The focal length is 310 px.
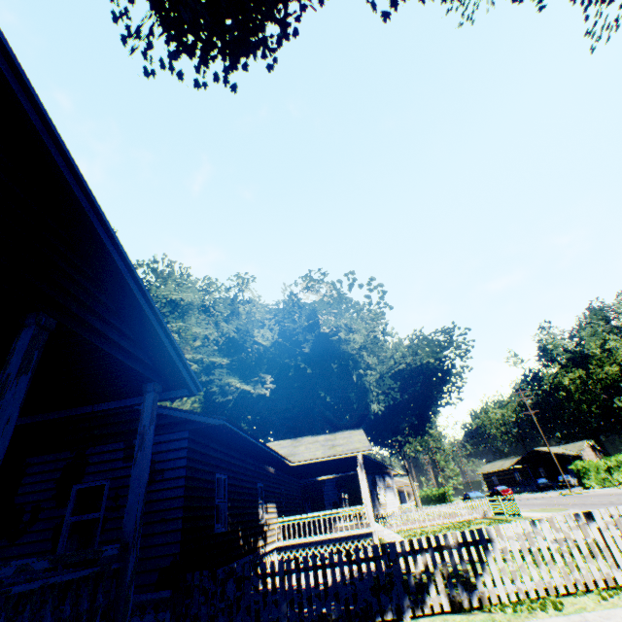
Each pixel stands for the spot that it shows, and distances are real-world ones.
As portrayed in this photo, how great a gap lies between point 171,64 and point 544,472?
3504 inches

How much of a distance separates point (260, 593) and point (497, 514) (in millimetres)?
20570

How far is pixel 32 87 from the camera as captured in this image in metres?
3.41

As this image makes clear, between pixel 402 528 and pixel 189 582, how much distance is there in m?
22.3

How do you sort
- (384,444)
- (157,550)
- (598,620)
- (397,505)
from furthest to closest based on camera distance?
1. (397,505)
2. (384,444)
3. (157,550)
4. (598,620)

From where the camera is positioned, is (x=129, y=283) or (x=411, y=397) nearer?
(x=129, y=283)

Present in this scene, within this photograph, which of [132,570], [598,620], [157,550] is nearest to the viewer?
[132,570]

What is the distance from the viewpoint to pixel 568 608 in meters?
5.65

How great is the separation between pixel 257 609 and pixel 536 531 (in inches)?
247

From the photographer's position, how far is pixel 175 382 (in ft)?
20.1

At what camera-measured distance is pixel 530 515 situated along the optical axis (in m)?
19.6

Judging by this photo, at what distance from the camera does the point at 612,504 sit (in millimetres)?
19016

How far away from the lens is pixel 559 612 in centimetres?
555

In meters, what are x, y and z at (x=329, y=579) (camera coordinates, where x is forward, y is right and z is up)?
(11.12, 0.68, -9.61)

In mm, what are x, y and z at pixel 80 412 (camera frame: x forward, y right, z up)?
(6254, -4642, -2042)

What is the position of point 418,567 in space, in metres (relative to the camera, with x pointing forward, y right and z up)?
(6.69, 2.31, -5.51)

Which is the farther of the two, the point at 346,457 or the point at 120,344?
the point at 346,457

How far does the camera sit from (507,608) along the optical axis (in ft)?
19.8

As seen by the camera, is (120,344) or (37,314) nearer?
(37,314)

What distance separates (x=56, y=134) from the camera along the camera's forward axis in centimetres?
364

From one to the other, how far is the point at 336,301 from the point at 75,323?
23.4 m

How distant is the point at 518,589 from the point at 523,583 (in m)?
0.16

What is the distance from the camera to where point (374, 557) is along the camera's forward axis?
6871 millimetres
